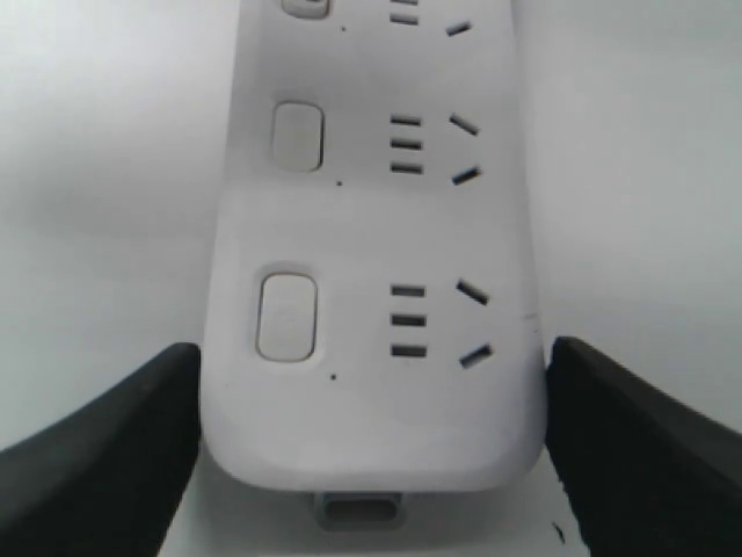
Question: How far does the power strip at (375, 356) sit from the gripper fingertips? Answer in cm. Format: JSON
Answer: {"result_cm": 1.1}

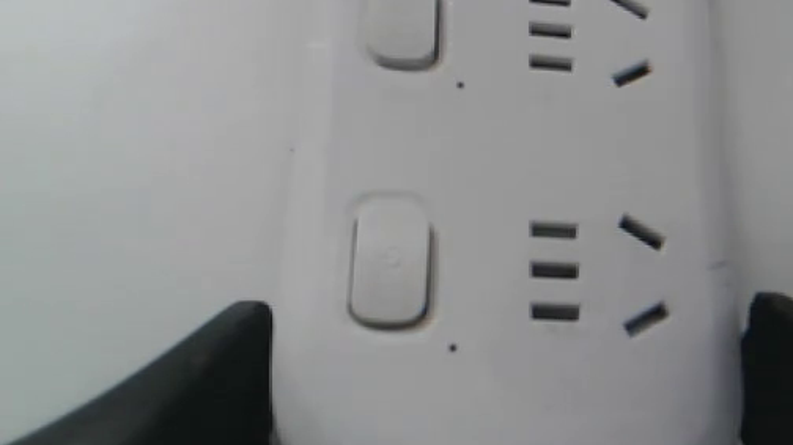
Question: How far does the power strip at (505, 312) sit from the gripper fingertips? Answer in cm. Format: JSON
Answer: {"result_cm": 1.3}

